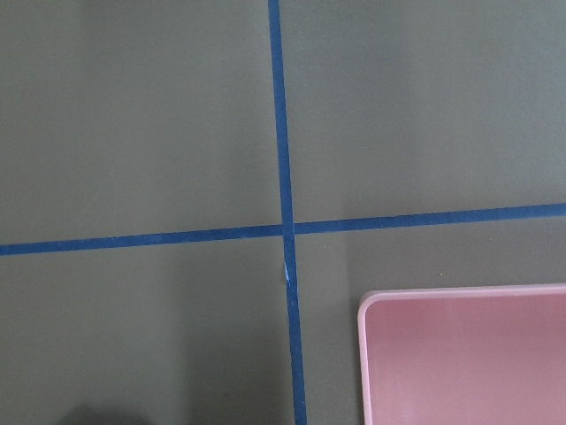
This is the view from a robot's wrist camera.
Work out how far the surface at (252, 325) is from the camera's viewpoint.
The surface at (252, 325) sits 14.2 in from the camera.

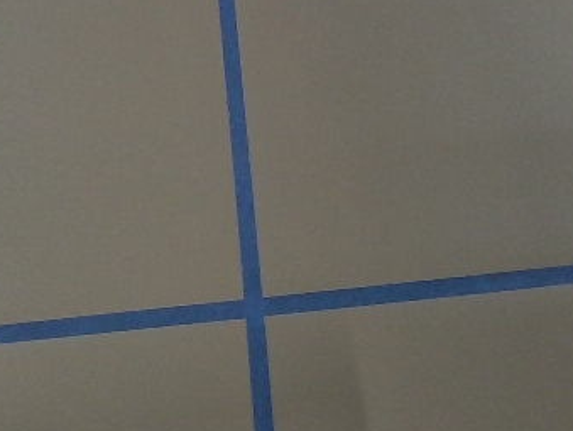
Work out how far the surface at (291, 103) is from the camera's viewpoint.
The surface at (291, 103) sits 17.4 in from the camera.

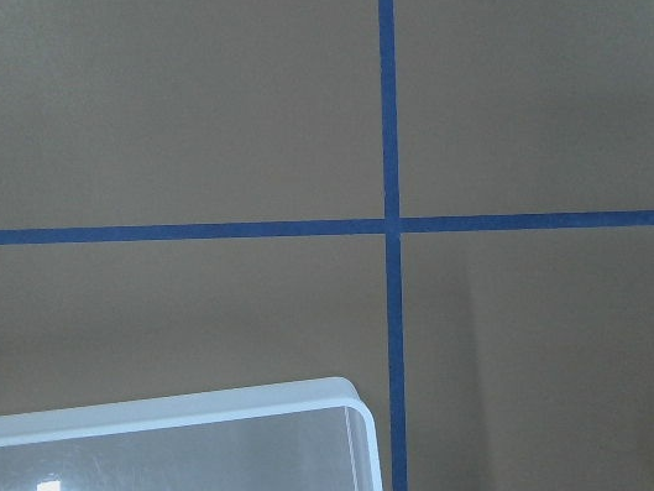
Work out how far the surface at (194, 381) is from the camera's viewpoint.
The surface at (194, 381) sits 15.0 in from the camera.

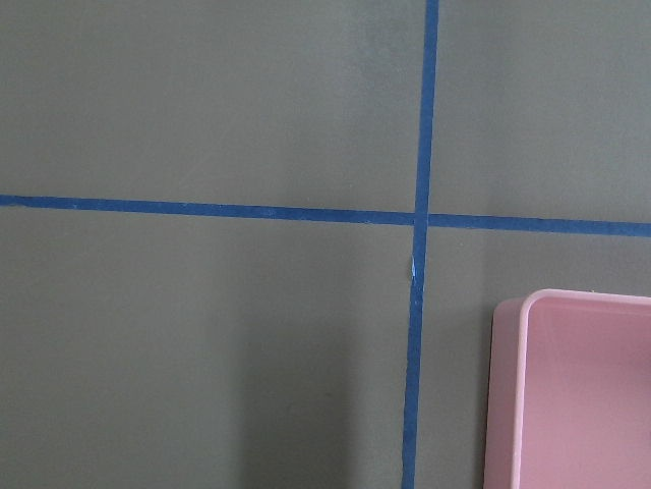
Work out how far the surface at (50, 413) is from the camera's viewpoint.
The surface at (50, 413) sits 15.4 in from the camera.

